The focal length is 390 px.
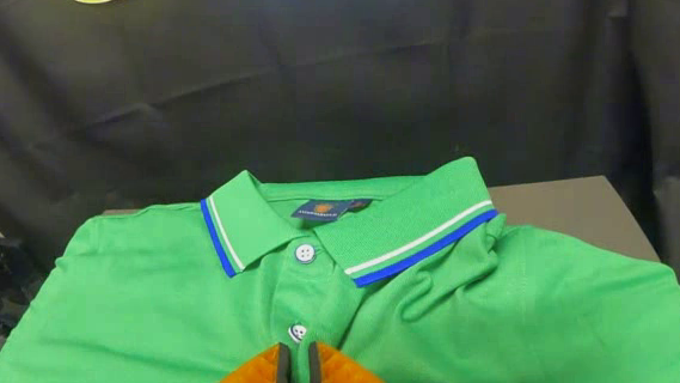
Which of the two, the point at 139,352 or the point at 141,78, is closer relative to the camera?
the point at 139,352

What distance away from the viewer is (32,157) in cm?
70.8

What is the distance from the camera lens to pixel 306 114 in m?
0.752

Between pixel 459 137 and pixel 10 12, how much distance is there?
1.033m

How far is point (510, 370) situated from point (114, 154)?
0.874 metres

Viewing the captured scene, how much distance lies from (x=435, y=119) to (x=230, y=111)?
40.8cm

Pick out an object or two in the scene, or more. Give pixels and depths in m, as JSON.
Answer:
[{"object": "collar", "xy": [356, 230], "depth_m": 0.196}, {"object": "green polo shirt", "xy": [512, 338], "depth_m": 0.138}]

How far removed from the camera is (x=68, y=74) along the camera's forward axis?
655 mm

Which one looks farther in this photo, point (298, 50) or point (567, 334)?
point (298, 50)

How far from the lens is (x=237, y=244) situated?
0.213 metres

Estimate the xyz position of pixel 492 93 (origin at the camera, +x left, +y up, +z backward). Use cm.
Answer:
(-29.9, 21.3, -69.7)

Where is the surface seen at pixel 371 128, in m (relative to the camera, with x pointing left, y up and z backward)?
(-0.062, 0.141, -0.761)

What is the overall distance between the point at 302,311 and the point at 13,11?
0.932 m

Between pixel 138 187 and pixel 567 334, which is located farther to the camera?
pixel 138 187

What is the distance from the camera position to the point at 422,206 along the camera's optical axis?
19.4cm

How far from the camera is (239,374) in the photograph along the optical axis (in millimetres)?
119

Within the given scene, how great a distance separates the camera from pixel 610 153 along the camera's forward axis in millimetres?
733

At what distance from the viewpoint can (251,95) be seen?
73.1 centimetres
